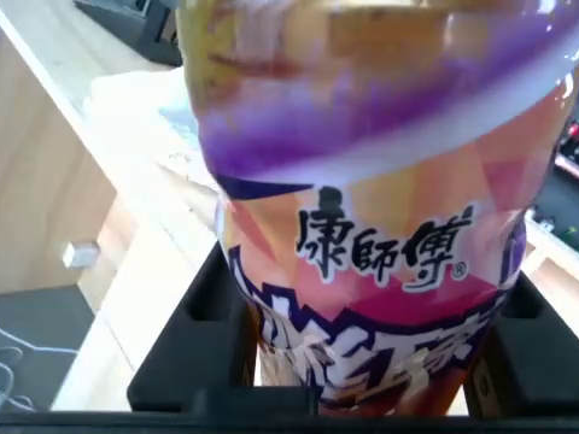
Let me know whether pixel (101, 207) is farther from the camera than 310 centimetres. Answer yes or no.
=> No
So how much further back is pixel (47, 338) than pixel (216, 374), then in cm?
=> 126.5 centimetres behind.
Using depth, how far is pixel (216, 374) from pixel (47, 338) in cm?
=> Close to 152.0 centimetres.
Please determine how far apart pixel (405, 229) and pixel (64, 363) are. In cm, please.
=> It comes to 148.6 centimetres.
